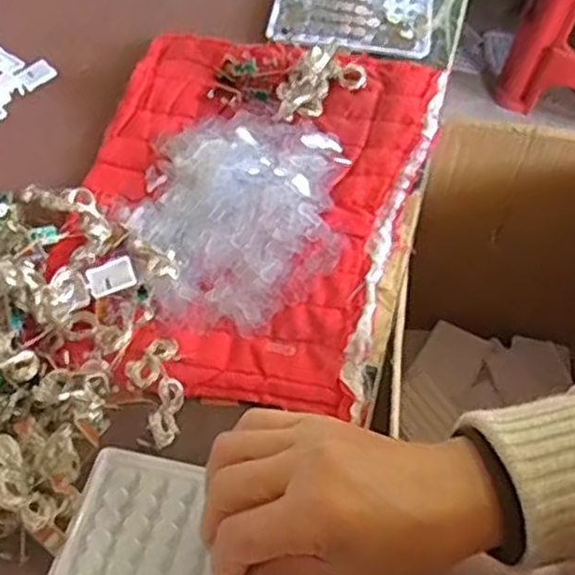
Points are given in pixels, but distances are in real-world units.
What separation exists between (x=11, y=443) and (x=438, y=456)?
0.682 feet

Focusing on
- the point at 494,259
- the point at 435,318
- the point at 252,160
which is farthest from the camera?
the point at 435,318

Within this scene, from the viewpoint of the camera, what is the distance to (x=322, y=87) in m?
0.546

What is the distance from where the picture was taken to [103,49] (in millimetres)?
596

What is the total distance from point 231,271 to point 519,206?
62.9cm

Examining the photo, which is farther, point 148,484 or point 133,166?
point 133,166

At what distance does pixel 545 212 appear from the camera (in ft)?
3.242

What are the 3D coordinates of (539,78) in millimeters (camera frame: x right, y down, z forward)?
(515, -427, 1541)

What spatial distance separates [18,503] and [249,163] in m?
0.264

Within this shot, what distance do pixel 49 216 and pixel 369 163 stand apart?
22.2cm

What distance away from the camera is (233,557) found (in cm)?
31.0

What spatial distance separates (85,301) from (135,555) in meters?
0.152

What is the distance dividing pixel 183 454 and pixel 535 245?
76.8 cm

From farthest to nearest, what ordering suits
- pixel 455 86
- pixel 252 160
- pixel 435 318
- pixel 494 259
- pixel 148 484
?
pixel 455 86 > pixel 435 318 > pixel 494 259 > pixel 252 160 > pixel 148 484

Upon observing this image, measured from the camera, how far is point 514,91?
1.558m

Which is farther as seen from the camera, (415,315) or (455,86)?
(455,86)

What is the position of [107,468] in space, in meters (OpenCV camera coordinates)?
(-0.096, 0.096, 0.390)

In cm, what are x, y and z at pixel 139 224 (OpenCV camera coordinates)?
(-9.8, -4.1, 48.6)

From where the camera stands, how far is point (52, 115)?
0.565 meters

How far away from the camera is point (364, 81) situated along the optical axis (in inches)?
22.27

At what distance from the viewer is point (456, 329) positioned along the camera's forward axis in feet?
3.882

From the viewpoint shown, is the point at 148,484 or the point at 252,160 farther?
the point at 252,160

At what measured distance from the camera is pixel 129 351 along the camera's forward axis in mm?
442
